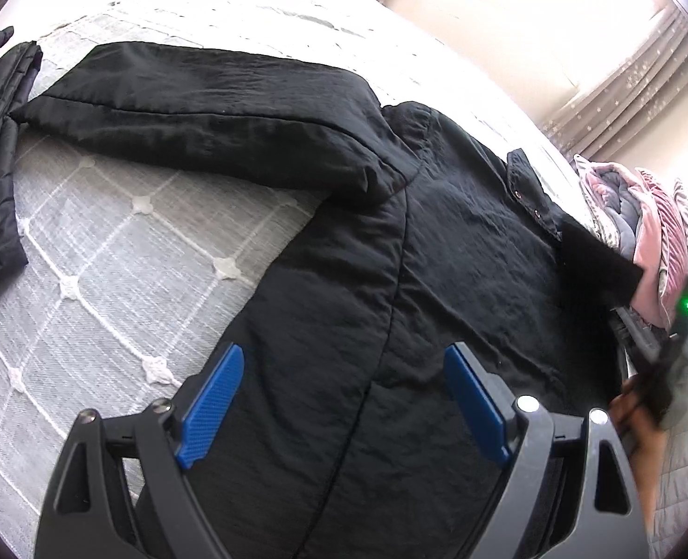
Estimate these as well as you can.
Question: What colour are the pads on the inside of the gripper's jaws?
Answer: Blue

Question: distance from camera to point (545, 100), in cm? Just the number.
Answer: 147.7

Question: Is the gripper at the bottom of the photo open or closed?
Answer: The gripper is open, with its two jaws spread well apart.

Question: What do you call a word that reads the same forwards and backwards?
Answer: It is called a palindrome.

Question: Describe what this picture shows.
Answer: A black garment with a long sleeve is spread out on a pale, diamond-patterned cover, with an open gripper in front of it and a hand and another dark device at the right.

